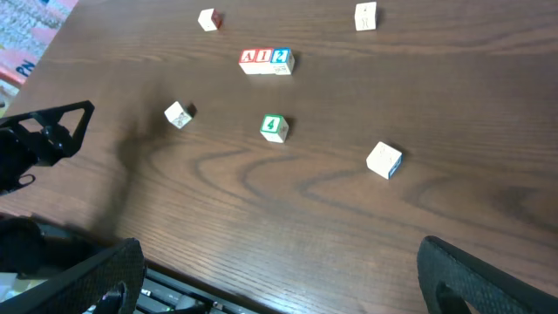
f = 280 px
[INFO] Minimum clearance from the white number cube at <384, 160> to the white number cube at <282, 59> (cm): 20.0
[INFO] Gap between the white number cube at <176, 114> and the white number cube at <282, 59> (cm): 16.6
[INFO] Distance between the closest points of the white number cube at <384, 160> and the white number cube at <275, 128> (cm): 12.8
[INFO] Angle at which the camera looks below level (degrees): 60
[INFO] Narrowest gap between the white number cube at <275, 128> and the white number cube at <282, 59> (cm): 9.4
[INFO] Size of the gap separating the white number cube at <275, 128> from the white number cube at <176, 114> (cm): 15.8
